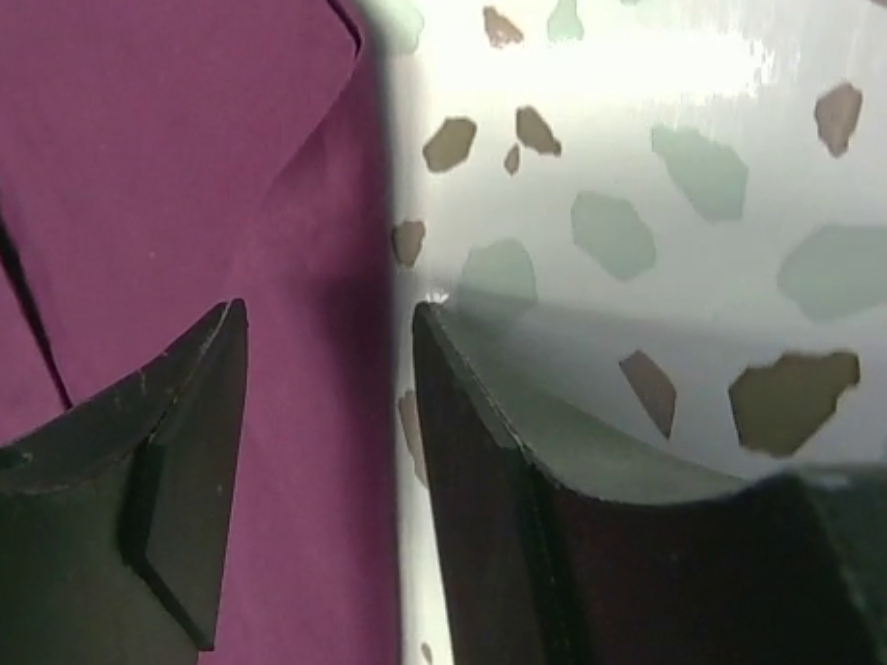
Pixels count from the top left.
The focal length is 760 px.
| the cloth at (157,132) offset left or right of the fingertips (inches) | left by 2.0 |
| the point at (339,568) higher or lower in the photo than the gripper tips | lower |
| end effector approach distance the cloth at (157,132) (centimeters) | 7.7 |
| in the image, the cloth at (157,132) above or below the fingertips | above |
